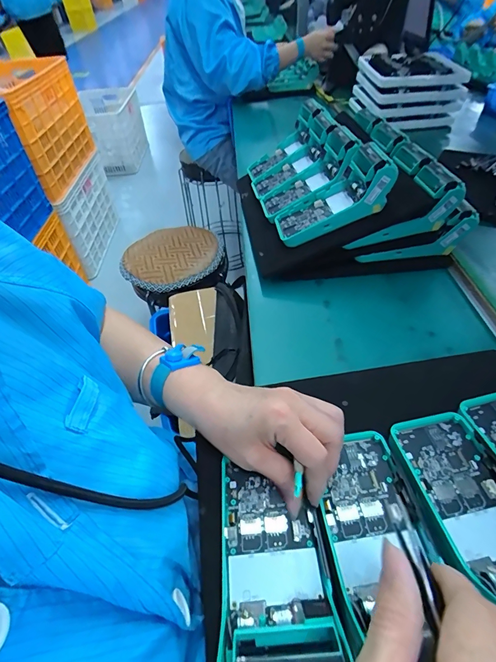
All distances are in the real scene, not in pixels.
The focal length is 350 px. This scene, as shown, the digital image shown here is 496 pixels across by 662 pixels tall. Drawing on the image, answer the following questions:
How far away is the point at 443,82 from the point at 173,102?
2.829 feet

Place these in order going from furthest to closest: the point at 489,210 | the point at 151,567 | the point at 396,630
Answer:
the point at 489,210, the point at 151,567, the point at 396,630

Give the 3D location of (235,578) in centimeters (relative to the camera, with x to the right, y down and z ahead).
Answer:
(-0.9, 18.6, 26.5)

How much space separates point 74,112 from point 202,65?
0.81m

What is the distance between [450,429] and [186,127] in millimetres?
1308

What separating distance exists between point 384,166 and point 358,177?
48 millimetres

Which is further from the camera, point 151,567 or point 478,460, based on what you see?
point 478,460

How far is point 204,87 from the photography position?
3.796 ft

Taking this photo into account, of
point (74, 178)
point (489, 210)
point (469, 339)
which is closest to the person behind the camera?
point (469, 339)

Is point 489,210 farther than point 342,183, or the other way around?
point 489,210

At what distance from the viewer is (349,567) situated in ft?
0.88

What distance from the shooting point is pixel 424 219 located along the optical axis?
49.8 cm

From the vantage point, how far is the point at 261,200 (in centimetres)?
61.1

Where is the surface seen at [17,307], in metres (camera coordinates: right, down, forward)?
(-0.135, -0.014, 0.206)

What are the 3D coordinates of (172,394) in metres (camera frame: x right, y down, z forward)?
(-0.070, 0.058, 0.325)

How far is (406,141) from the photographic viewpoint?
551mm

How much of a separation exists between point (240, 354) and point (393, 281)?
0.830 feet

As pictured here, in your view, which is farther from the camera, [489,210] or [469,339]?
[489,210]

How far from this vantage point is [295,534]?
28.1 cm

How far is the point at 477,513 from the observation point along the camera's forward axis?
28.6 cm

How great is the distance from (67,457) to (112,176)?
8.691 feet

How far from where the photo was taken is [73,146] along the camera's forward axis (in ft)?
5.29

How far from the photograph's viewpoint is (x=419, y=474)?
30.8 cm
